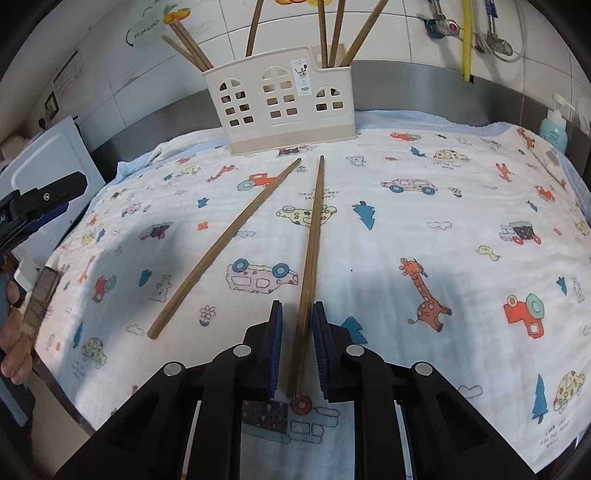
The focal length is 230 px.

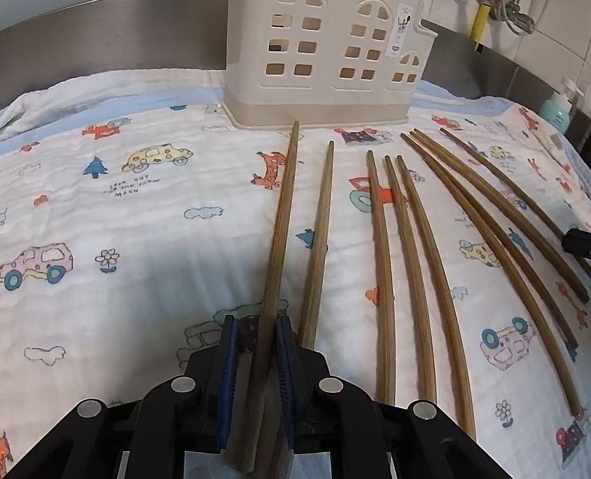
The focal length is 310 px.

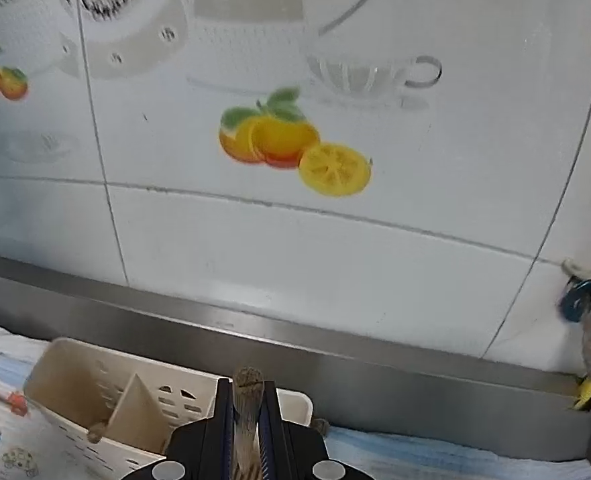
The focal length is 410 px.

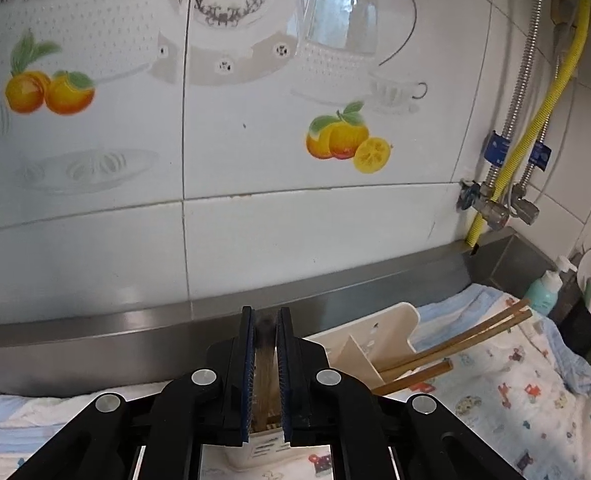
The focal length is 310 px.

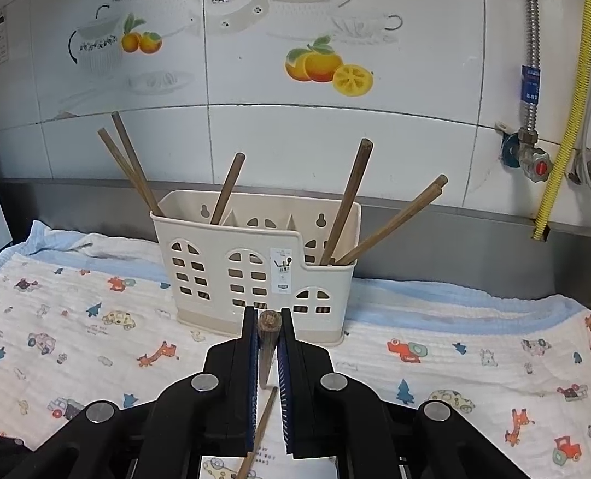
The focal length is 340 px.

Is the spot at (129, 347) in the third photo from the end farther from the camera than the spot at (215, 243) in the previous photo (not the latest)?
yep

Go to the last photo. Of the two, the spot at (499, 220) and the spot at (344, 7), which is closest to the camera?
the spot at (344, 7)

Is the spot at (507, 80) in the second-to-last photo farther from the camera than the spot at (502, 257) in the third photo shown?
yep

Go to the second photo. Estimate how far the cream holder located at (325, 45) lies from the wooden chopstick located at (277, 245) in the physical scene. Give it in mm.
158 mm

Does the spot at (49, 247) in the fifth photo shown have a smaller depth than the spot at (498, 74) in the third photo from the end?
nope

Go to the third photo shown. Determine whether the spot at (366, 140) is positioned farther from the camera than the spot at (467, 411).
nope

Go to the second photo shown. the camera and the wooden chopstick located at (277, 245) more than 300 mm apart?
nope

